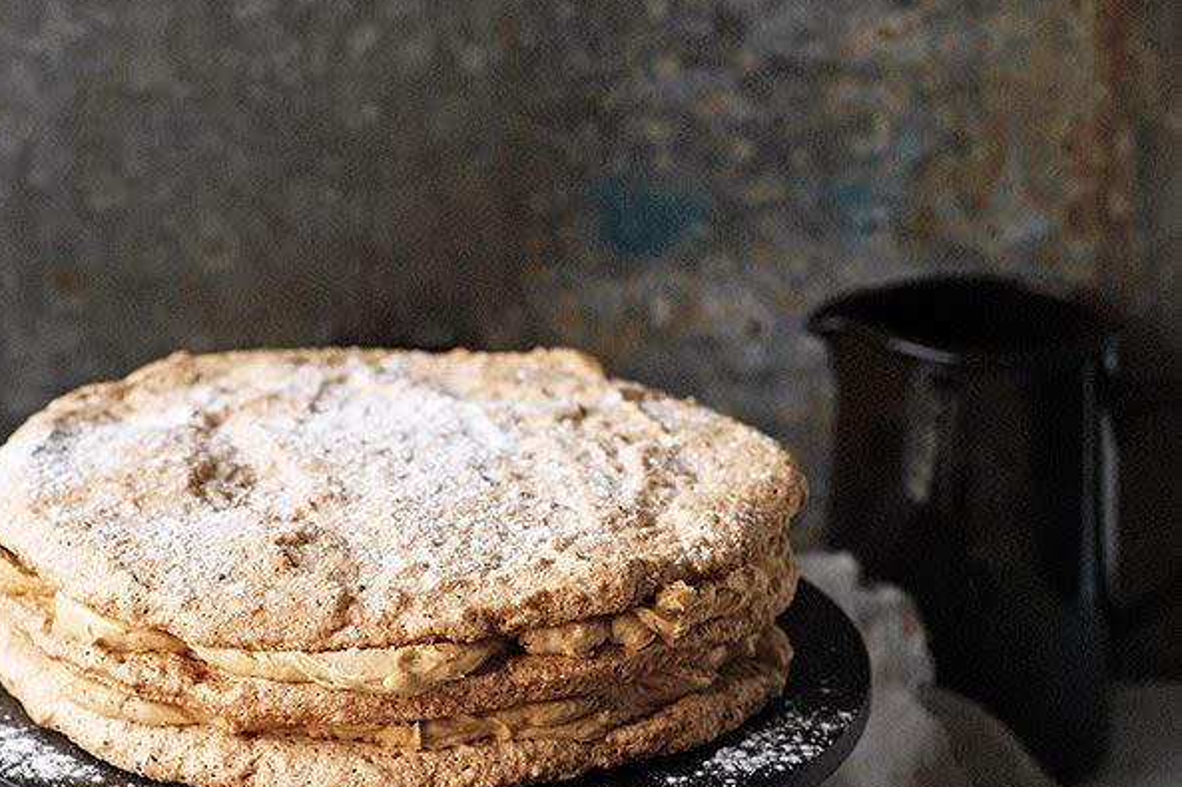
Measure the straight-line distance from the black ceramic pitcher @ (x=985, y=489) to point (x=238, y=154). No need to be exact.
0.3 meters

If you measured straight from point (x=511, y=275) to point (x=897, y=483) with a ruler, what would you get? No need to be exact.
0.2 meters

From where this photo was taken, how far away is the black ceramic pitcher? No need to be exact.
1.2 meters

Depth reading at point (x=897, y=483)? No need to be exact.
1.2 meters

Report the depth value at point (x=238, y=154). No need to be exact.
1.2 meters

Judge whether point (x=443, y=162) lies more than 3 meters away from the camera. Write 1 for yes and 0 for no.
0

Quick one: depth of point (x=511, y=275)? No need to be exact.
1.3 meters

